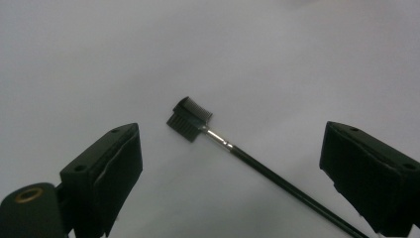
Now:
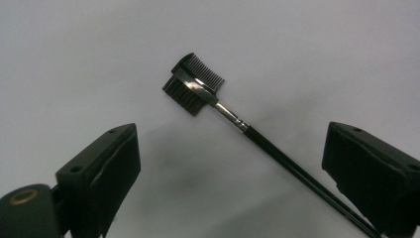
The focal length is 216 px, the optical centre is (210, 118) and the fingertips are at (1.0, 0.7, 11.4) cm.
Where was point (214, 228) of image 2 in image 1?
out of view
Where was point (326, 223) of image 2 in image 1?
[318, 231]
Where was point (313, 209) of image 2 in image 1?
[303, 218]
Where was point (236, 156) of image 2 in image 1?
[227, 171]
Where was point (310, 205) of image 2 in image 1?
[300, 214]
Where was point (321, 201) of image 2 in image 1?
[311, 211]
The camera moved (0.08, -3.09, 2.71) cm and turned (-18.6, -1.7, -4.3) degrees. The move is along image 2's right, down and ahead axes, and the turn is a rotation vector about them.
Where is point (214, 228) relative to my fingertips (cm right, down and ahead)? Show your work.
Match in image 1: out of view, so can't triangulate
Estimated depth ≈ 11.9 cm
Right of the camera = (x - centre x) · depth / focal length = (214 - 210) · 11.9 / 216 = 0.2 cm
Down from the camera = (y - centre y) · depth / focal length = (228 - 118) · 11.9 / 216 = 6.1 cm
From the fingertips = (right, down, depth) - fingertips = (0.2, 6.1, 11.9) - (1.0, 0.7, 11.4) = (-0.8, 5.4, 0.5) cm
Between the fingers? no
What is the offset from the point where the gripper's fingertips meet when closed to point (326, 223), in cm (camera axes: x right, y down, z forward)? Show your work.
Match in image 1: (318, 231)
Lens distortion: small
With the camera's turn undone = (318, 231) rotated by (18.6, 1.7, 4.3) degrees = (308, 160)
Shift in y = 160 - 223 = -63 px
Pixels from centre = 160 - 118 = 42 px
Depth = (focal length · move down - pixels from centre · move ahead) / shift = (216 · (-3.09) - 42 · 2.71) / (-63) = (-667.44 - 113.82) / (-63) = -781.26 / (-63) = 12.4 cm
Right of the camera = (x - centre x) · depth / focal length = (326 - 210) · 12.4 / 216 = 6.7 cm
Down from the camera = (y - centre y) · depth / focal length = (223 - 118) · 12.4 / 216 = 6.0 cm
From the fingertips = (right, down, depth) - fingertips = (6.7, 6.0, 12.4) - (1.0, 0.7, 11.4) = (5.7, 5.3, 1.0) cm
Between the fingers? no
